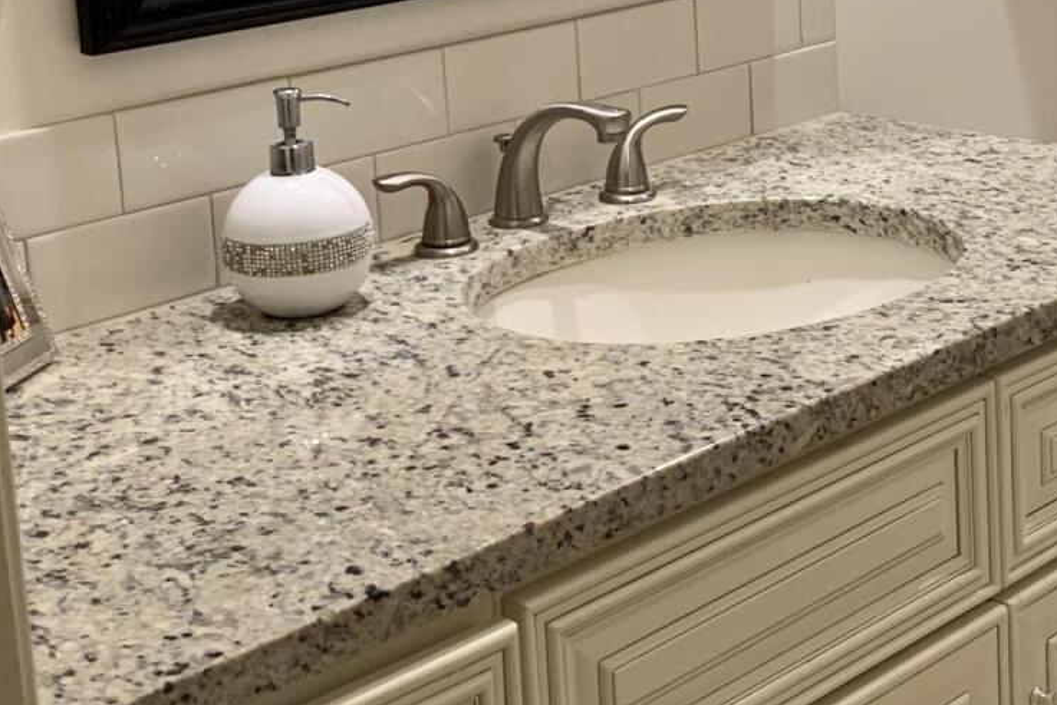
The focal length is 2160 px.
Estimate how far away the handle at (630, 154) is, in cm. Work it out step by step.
Endpoints: (660, 107), (618, 206)
Physical size ~ 9.6 cm
Size in pixels = sqrt((660 - 618)**2 + (206 - 107)**2) = 108 px
Distance from the camera = focal length * physical size / size in pixels = 2160 * 9.6 / 108 = 192.0 cm
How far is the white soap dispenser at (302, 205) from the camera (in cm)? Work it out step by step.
Endpoints: (295, 88), (295, 319)
Physical size ~ 17.2 cm
Size in pixels = 319 - 88 = 231 px
Distance from the camera = focal length * physical size / size in pixels = 2160 * 17.2 / 231 = 160.8 cm
